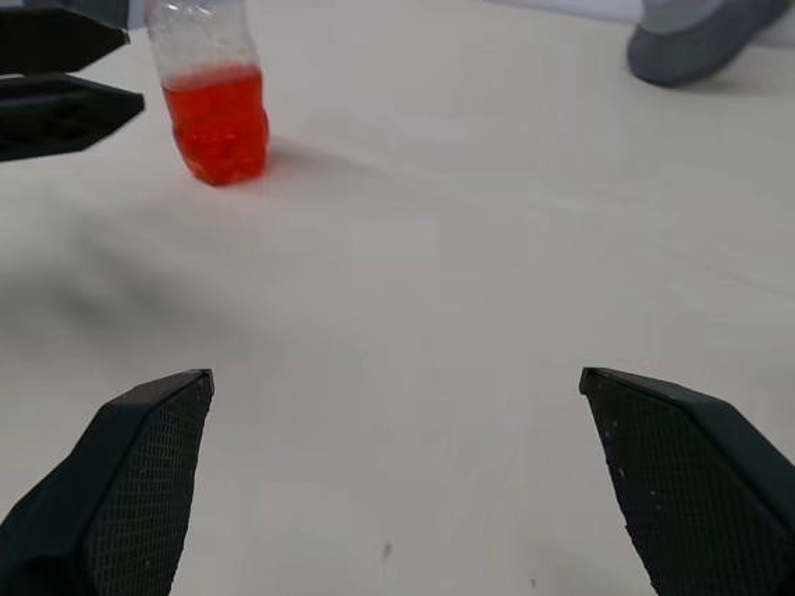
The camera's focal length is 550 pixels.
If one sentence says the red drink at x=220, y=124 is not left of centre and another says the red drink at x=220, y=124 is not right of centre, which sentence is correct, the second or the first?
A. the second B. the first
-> A. the second
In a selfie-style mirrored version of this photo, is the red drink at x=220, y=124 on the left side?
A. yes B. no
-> B. no
